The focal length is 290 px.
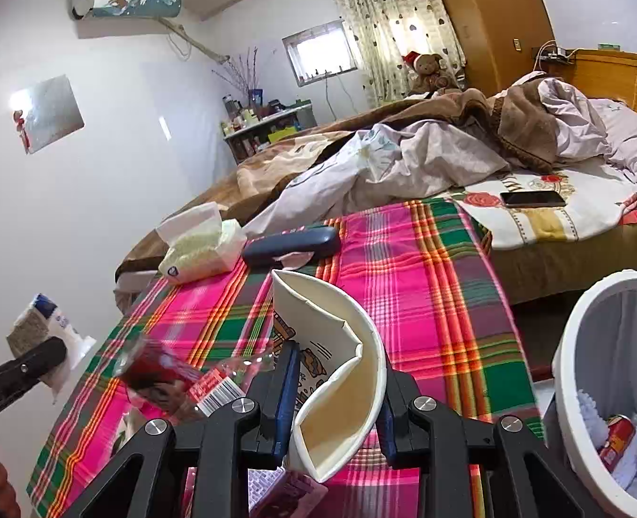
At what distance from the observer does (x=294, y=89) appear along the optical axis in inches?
93.31

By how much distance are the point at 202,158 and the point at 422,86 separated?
1862mm

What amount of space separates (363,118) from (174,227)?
48.81 inches

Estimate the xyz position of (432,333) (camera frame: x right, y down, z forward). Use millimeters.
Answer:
(94, 60, 221)

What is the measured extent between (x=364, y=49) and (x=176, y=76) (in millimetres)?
1525

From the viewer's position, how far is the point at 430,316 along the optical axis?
238mm

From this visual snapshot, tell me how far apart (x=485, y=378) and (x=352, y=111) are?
2645 millimetres

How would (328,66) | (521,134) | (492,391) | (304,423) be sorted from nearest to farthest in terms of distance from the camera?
(304,423) < (492,391) < (521,134) < (328,66)

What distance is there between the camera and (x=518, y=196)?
1.801 feet

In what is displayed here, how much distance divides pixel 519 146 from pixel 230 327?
832mm

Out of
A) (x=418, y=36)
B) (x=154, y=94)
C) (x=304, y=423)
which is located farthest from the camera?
(x=418, y=36)

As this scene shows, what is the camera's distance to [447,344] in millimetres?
207

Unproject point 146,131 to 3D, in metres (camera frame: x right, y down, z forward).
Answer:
(-1.101, -0.834, 1.511)

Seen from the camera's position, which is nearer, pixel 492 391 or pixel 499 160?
pixel 492 391

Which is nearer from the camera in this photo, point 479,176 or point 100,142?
point 479,176

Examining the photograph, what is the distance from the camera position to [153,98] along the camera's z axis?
5.078 ft

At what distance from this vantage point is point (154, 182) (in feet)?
5.169

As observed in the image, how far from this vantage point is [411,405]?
7.3 centimetres

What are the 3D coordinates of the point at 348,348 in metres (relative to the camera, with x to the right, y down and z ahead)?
(0.010, 0.029, 0.092)

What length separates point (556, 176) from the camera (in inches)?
22.72

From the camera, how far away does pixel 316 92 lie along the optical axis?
2366 millimetres

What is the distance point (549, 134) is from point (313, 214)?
0.734 metres

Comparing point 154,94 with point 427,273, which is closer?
point 427,273
